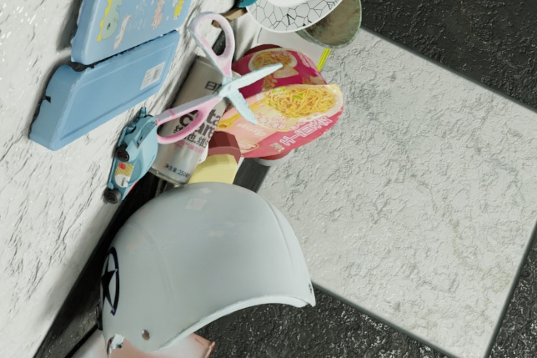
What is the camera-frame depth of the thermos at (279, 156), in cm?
118.1
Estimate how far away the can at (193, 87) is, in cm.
82.5
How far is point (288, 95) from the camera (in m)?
0.980
